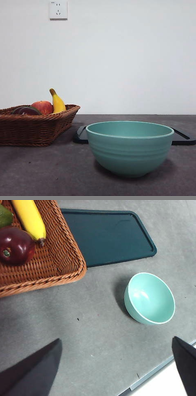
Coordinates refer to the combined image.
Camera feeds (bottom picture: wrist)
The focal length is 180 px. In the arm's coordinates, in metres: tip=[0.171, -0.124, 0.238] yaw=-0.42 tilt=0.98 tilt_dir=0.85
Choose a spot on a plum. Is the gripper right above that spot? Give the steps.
Plum: pixel (12, 245)
Where the gripper would land: (61, 385)
Error right in the picture ≈ -0.117 m
Error up in the picture ≈ 0.183 m
Picture right, in the arm's axes = (cos(yaw), sin(yaw)) = (cos(-0.42), sin(-0.42)) = (0.913, -0.408)
Picture up, in the arm's axes = (-sin(yaw), cos(yaw)) = (0.408, 0.913)
Move = error right · picture right + error up · picture up = -0.117 · (0.913, -0.408) + 0.183 · (0.408, 0.913) = (-0.032, 0.215) m
Target = tip + move = (0.171, -0.124) + (-0.032, 0.215) = (0.139, 0.091) m
Length of the move = √((-0.032)² + 0.215²) = 0.217 m
Lined up (within 0.02 m)? 0.217 ≥ 0.02, so no
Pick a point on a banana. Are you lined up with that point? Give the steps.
Banana: pixel (30, 218)
Where the gripper would land: (61, 385)
Error right in the picture ≈ -0.110 m
Error up in the picture ≈ 0.266 m
Picture right, in the arm's axes = (cos(yaw), sin(yaw)) = (cos(-0.42), sin(-0.42)) = (0.913, -0.408)
Picture up, in the arm's axes = (-sin(yaw), cos(yaw)) = (0.408, 0.913)
Move = error right · picture right + error up · picture up = -0.110 · (0.913, -0.408) + 0.266 · (0.408, 0.913) = (0.008, 0.288) m
Target = tip + move = (0.171, -0.124) + (0.008, 0.288) = (0.179, 0.164) m
Length of the move = √(0.008² + 0.288²) = 0.288 m
Lined up (within 0.02 m)? 0.288 ≥ 0.02, so no
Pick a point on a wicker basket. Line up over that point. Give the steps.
Wicker basket: pixel (62, 261)
Where the gripper would land: (61, 385)
Error right in the picture ≈ -0.039 m
Error up in the picture ≈ 0.213 m
Picture right, in the arm's axes = (cos(yaw), sin(yaw)) = (cos(-0.42), sin(-0.42)) = (0.913, -0.408)
Picture up, in the arm's axes = (-sin(yaw), cos(yaw)) = (0.408, 0.913)
Move = error right · picture right + error up · picture up = -0.039 · (0.913, -0.408) + 0.213 · (0.408, 0.913) = (0.051, 0.210) m
Target = tip + move = (0.171, -0.124) + (0.051, 0.210) = (0.222, 0.086) m
Length of the move = √(0.051² + 0.210²) = 0.216 m
Lined up before the move (within 0.02 m)? 0.216 ≥ 0.02, so no
